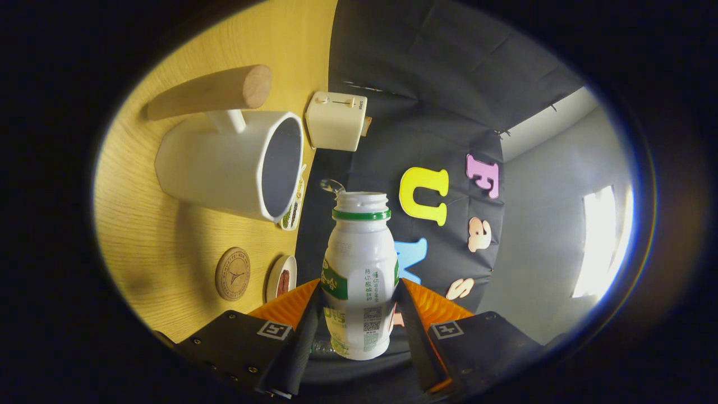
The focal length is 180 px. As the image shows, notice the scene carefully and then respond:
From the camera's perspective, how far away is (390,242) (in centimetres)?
11.7

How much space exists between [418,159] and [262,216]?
35.47 inches

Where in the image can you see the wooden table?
(145,235)

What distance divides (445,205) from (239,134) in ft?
3.089

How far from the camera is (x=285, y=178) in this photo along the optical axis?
0.139 m

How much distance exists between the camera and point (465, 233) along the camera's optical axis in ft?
2.900

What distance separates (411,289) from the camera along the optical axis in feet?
0.382

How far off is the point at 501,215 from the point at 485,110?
0.777m

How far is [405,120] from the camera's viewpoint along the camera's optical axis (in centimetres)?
87.1

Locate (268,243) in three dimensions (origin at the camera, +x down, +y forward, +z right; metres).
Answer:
(0.080, 0.339, -0.193)

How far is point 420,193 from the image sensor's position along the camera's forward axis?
0.863 m

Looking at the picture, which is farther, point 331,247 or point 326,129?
point 326,129

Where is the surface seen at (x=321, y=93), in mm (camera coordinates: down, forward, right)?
(-364, 400, -112)

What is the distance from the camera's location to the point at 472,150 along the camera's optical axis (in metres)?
0.933

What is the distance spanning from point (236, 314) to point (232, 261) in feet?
0.521

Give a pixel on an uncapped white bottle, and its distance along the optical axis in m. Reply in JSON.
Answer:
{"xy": [359, 281], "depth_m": 0.105}

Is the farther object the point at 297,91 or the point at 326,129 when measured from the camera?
the point at 326,129

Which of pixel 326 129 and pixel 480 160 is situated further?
pixel 480 160

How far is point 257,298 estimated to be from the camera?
271 millimetres
